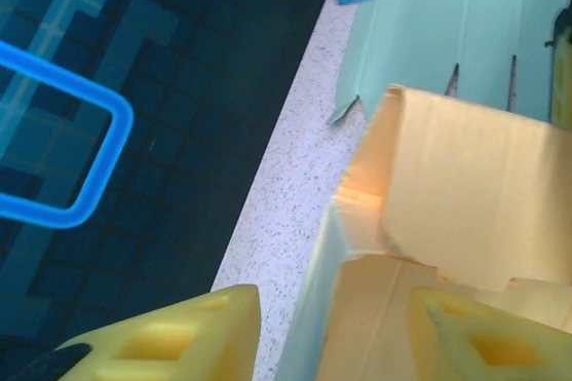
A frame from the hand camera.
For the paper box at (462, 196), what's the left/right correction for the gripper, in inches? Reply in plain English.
Relative to the jaws, the side-to-side position of the paper box at (462, 196) is 1.2 inches to the right.

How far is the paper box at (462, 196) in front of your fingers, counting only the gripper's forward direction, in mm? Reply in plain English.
To be level with the paper box at (462, 196), the gripper must still advance 15 millimetres.

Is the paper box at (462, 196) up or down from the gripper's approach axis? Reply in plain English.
To aim directly at the paper box at (462, 196), the end effector must shift, in its own frame, up.

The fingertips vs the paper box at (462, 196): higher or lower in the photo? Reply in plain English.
In the photo, the fingertips appear lower than the paper box at (462, 196).

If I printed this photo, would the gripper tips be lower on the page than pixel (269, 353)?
No.

